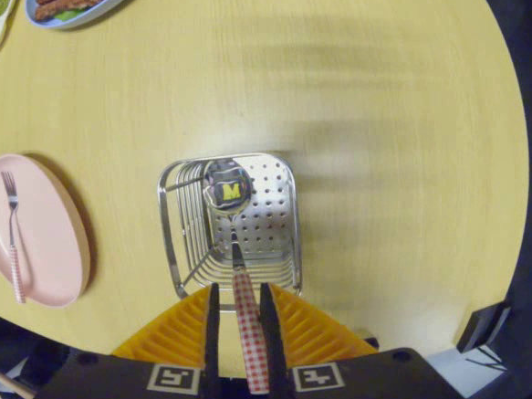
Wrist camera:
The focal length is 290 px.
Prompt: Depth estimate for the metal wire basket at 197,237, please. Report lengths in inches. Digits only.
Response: 10.5

